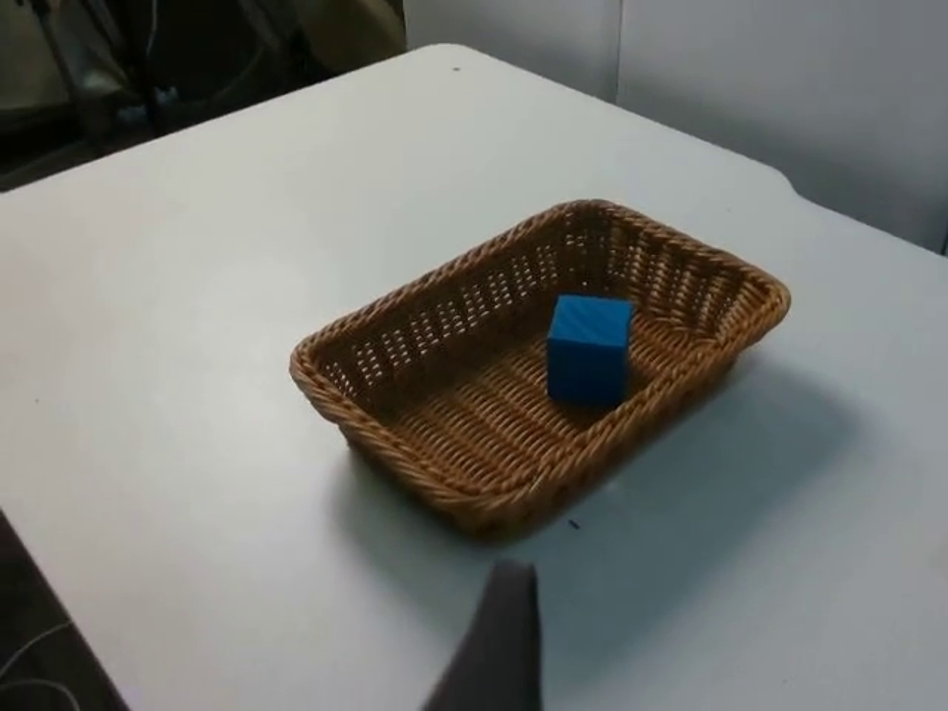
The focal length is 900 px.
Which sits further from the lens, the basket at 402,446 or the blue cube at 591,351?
The blue cube
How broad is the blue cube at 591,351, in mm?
50 mm
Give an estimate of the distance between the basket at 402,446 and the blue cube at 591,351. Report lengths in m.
0.149 m
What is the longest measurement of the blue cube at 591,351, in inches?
2.9 in
